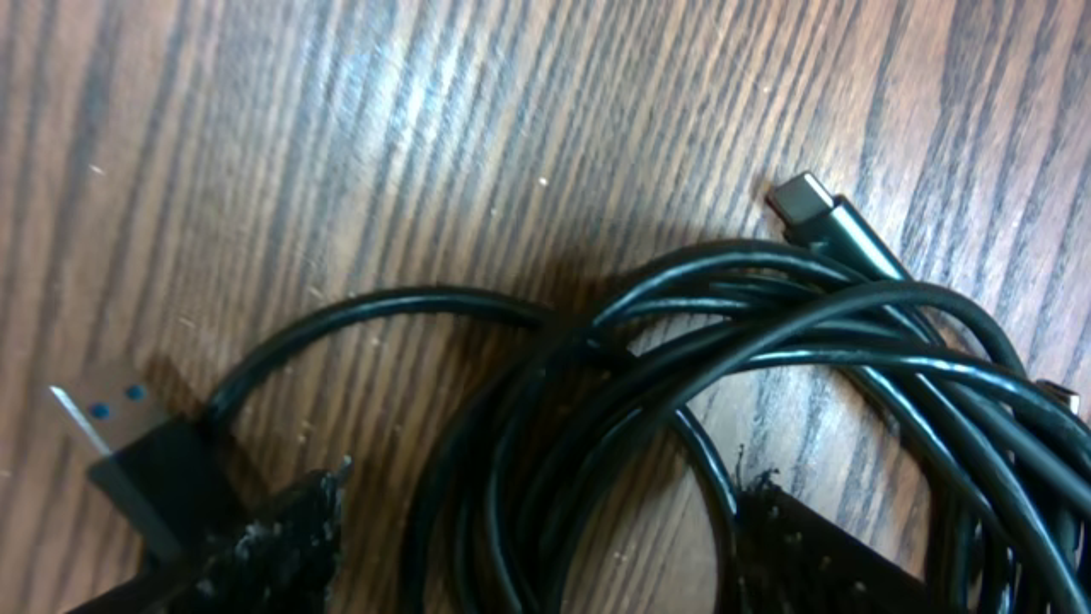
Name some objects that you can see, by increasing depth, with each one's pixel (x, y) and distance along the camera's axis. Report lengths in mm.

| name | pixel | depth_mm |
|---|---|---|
| black USB cable | [152, 464] | 89 |
| black USB cable | [515, 478] | 108 |

